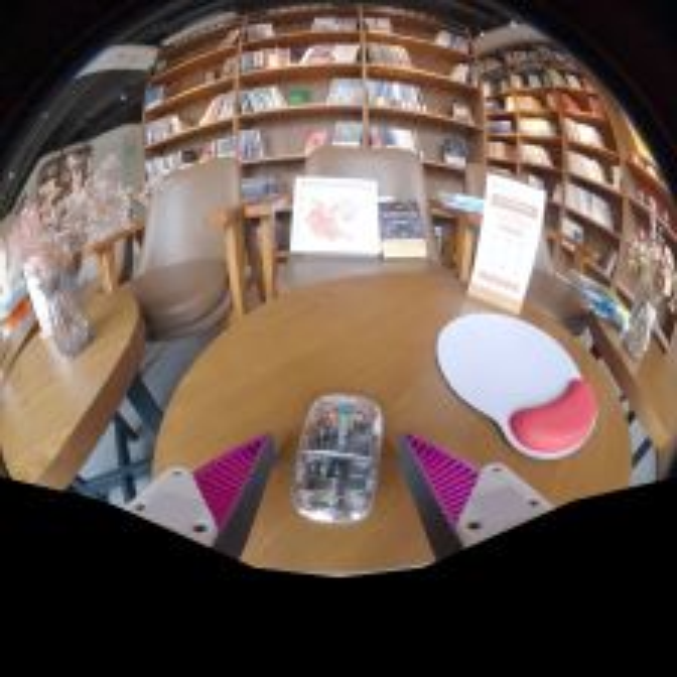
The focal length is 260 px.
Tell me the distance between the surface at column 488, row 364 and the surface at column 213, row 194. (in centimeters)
Close to 105.2 centimeters.

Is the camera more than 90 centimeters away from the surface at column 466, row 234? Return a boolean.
False

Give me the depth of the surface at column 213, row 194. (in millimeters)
838 millimeters.

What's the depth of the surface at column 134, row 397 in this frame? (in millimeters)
That's 429 millimeters.

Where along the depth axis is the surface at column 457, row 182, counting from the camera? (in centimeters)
It's roughly 178.0 centimeters from the lens.

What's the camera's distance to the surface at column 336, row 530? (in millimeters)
It's about 147 millimeters away.

